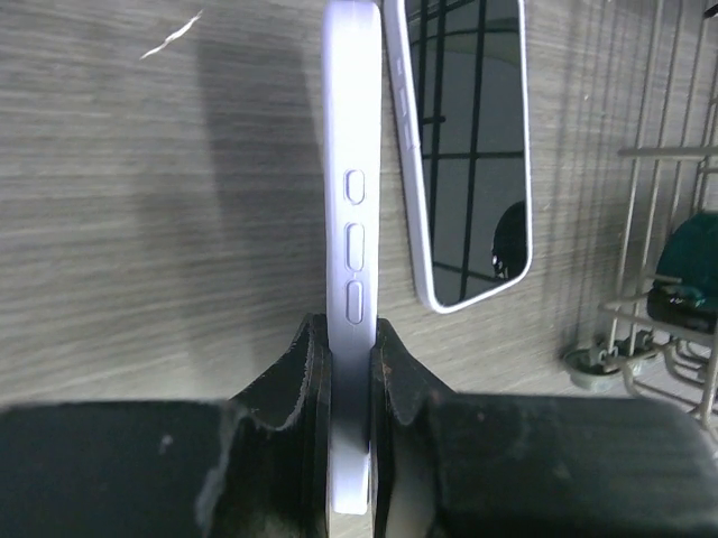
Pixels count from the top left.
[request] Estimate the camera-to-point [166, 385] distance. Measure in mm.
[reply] 160
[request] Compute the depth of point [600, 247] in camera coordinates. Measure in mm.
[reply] 306
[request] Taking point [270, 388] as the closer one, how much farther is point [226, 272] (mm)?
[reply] 82
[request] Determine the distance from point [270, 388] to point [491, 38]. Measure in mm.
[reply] 192
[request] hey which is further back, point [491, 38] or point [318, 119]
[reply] point [491, 38]
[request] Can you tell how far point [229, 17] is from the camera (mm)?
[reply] 148
